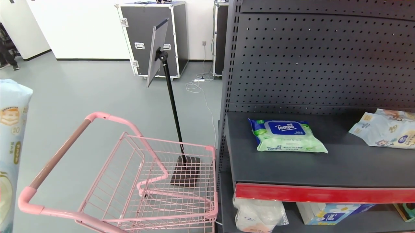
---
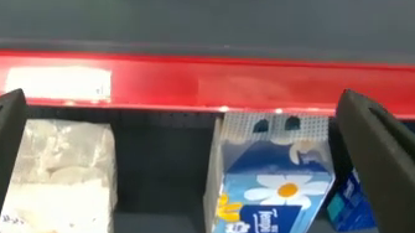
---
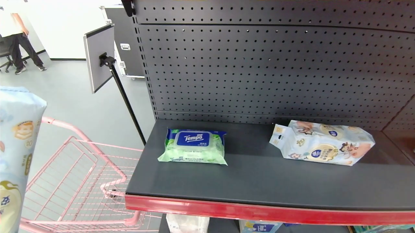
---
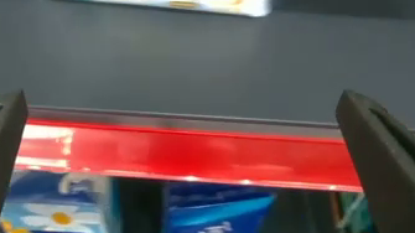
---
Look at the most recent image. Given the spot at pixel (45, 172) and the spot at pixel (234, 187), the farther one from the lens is the spot at pixel (234, 187).
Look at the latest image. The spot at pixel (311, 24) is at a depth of 379 mm.
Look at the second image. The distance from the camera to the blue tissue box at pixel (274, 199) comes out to 534 mm.
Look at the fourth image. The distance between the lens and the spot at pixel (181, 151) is 278 mm.
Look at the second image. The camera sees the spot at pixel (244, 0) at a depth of 342 mm.
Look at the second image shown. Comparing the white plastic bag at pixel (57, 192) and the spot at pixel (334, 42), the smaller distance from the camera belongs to the spot at pixel (334, 42).
